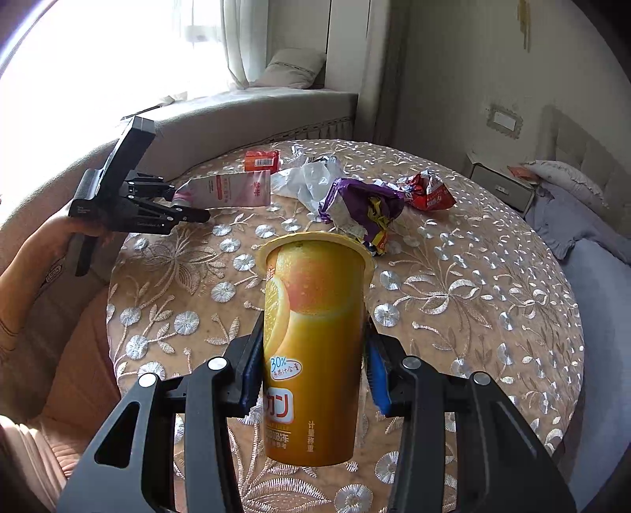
As far as I can tell, point x=415, y=61 is 1.11 metres from the camera.
Measured from the camera, point x=143, y=167 is 0.34 metres away.
Seen from the camera, point x=444, y=161 lies at a depth of 1.49 metres.
The nearer to the camera, of point x=184, y=270 and point x=484, y=230, is point x=184, y=270.
Of point x=200, y=370 and point x=402, y=162, the one farther from the camera is point x=402, y=162.
